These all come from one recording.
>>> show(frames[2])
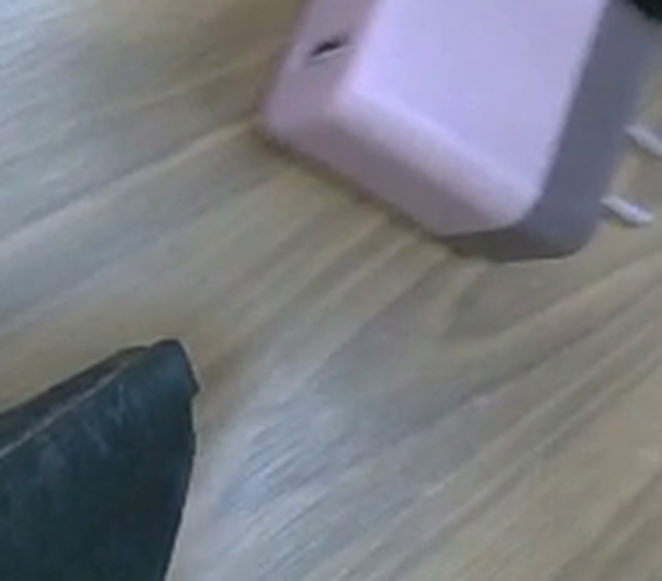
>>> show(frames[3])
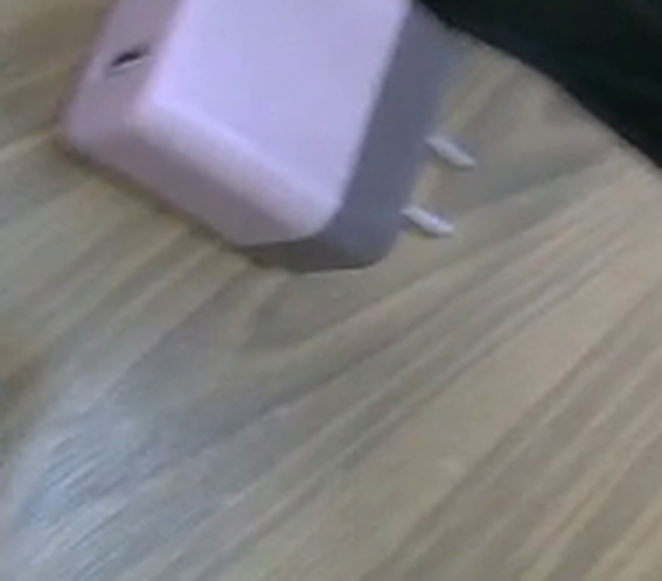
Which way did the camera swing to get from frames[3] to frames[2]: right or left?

Left.

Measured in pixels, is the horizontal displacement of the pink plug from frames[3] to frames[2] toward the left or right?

Right.

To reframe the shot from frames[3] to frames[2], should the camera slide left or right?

Left.

